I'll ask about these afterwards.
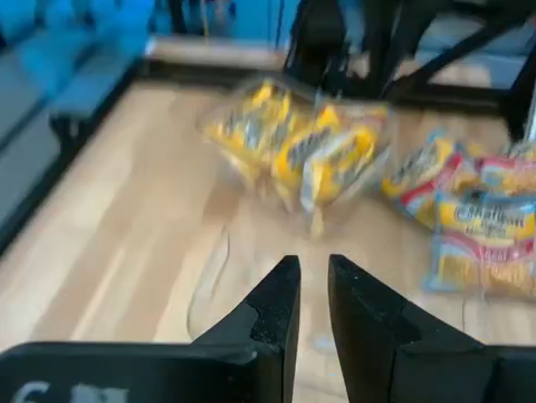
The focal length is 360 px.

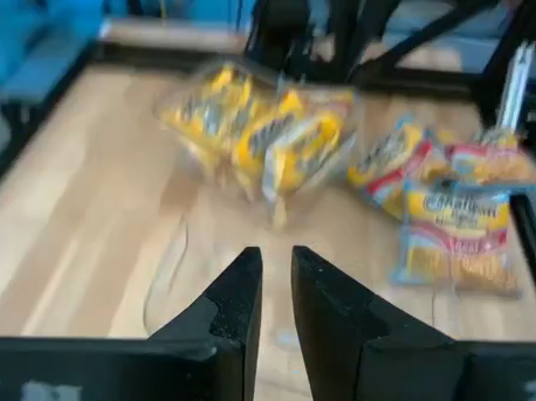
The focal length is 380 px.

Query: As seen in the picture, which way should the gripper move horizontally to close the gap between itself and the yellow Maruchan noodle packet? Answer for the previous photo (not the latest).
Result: Right.
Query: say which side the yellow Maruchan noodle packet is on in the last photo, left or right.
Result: Right.
